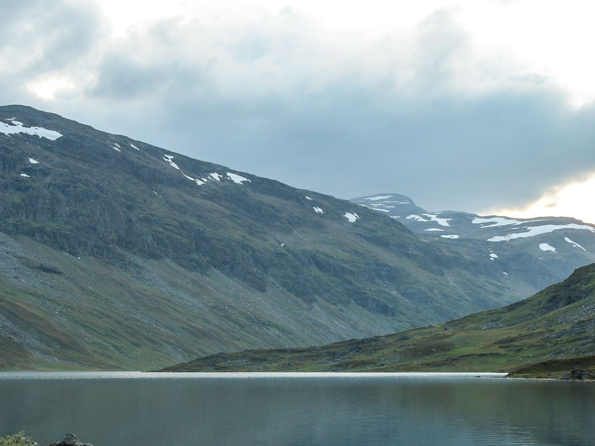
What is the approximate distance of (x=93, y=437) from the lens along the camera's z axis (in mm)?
61862

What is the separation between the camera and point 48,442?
57253mm

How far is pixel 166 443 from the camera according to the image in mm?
58550

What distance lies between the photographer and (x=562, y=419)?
78577 millimetres

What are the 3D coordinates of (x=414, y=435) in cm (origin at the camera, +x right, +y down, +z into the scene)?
(1137, 2095, 6631)

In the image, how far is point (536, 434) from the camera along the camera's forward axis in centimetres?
6704

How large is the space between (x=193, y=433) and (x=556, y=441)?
111 feet

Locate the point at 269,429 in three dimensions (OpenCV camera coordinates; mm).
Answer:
(-3022, 22002, 70626)

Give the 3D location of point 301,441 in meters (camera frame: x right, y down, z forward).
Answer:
(0.34, 20.58, 62.61)

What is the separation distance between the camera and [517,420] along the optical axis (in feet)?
257

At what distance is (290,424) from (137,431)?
17620mm

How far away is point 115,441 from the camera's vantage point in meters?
59.8

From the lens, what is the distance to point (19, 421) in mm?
72643

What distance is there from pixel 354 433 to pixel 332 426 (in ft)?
21.6

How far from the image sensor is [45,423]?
235ft
